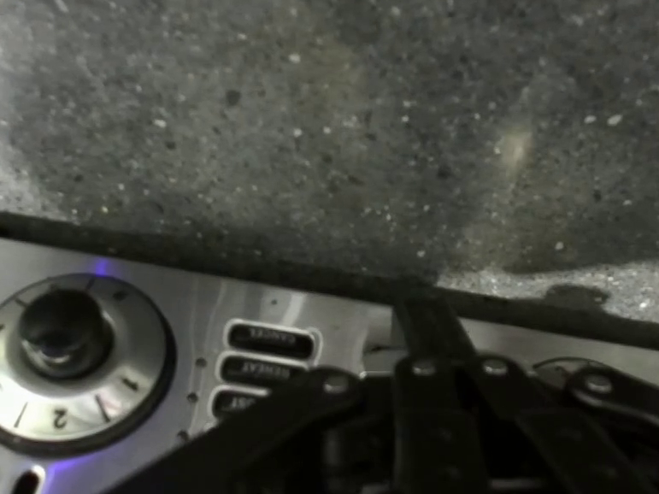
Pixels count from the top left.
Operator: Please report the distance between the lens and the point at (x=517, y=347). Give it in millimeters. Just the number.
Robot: 199
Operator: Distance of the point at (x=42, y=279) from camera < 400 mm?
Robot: Yes
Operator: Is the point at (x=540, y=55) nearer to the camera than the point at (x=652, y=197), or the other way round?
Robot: point at (x=540, y=55)
